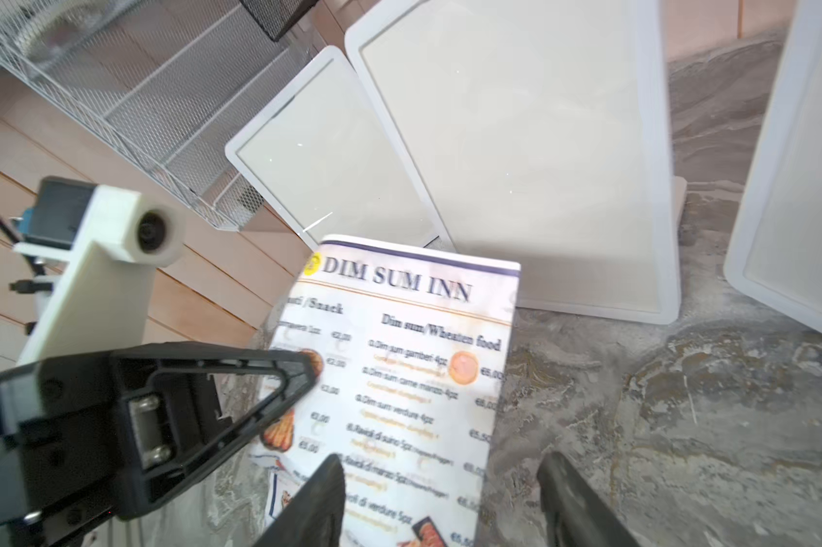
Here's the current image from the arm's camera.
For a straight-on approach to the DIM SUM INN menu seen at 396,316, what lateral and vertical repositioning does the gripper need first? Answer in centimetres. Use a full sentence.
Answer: In the plane perpendicular to the gripper's axis, the tool must move to align with the DIM SUM INN menu seen at 396,316 by 2.7 cm to the left and 0.4 cm up.
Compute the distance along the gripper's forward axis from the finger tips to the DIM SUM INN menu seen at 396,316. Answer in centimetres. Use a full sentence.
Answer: The forward distance from the fingertips along the gripper's axis to the DIM SUM INN menu seen at 396,316 is 7.5 cm.
